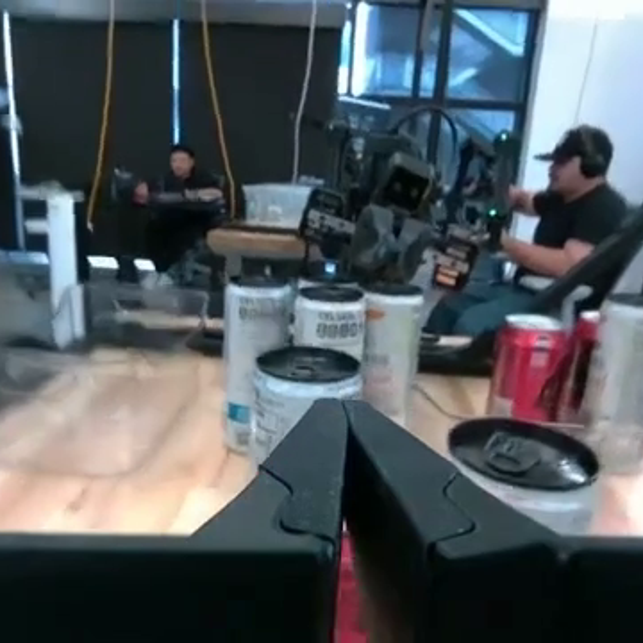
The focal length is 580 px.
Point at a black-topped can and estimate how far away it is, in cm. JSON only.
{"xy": [524, 461], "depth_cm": 21.0}
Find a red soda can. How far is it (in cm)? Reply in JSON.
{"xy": [583, 342], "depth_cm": 54.9}
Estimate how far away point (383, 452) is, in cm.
8.1
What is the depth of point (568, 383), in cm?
56.0
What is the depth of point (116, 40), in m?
3.517
